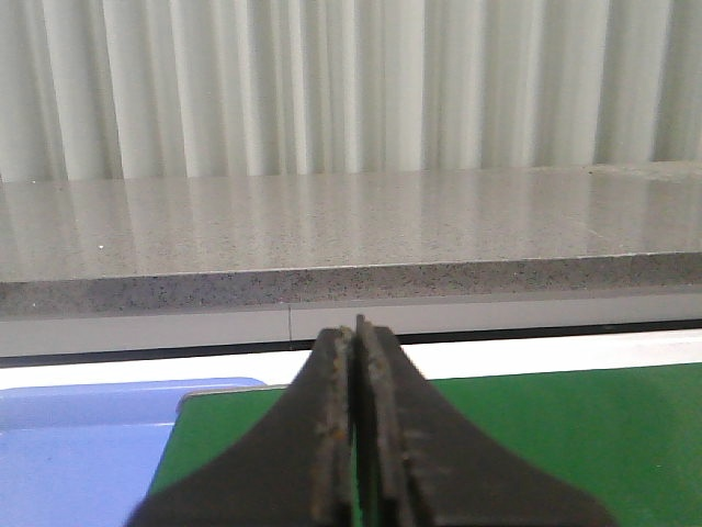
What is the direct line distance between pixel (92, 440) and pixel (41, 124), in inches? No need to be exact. Going straight from pixel (92, 440) to pixel (41, 124) covers 35 inches.
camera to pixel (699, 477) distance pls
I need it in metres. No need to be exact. The camera sees pixel (699, 477) at a depth of 0.30 metres.
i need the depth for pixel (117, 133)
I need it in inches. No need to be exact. The camera sees pixel (117, 133) at a depth of 43 inches.
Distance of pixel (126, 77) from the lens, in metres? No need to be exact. Pixel (126, 77) appears at a camera distance of 1.04 metres.
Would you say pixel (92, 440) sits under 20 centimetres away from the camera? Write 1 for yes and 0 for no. 0
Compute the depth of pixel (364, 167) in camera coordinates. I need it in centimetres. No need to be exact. The estimated depth of pixel (364, 167) from the camera is 110 centimetres.
